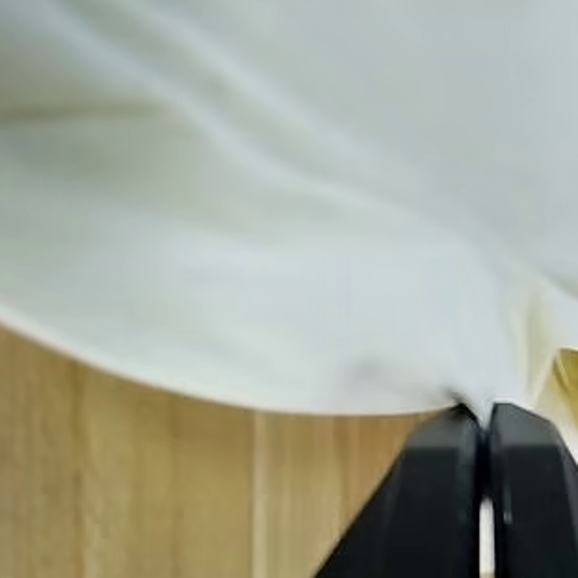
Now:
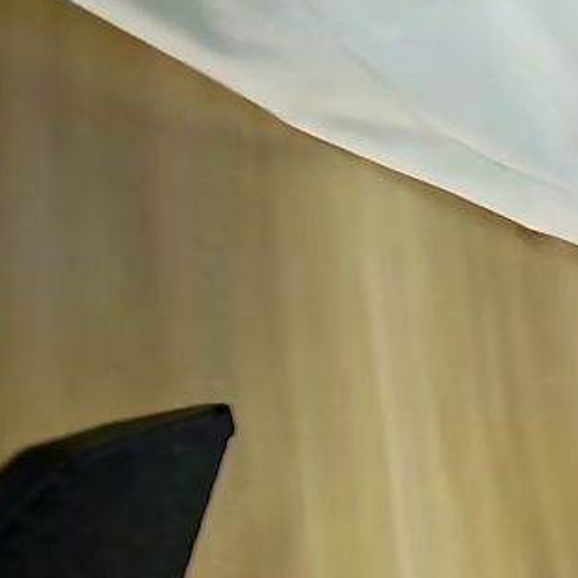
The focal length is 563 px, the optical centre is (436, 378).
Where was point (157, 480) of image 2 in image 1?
on the gripper
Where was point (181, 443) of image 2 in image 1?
on the gripper
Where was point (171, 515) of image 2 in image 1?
on the gripper
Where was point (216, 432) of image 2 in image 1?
on the gripper
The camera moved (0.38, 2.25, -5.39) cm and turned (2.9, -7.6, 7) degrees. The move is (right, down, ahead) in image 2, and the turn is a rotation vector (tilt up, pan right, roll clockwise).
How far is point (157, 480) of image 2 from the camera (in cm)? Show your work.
Same point in image 1: it moves with the camera, so can't triangulate
Depth ≈ 7.9 cm
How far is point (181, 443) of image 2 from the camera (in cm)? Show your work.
Same point in image 1: it moves with the camera, so can't triangulate
Depth ≈ 8.4 cm
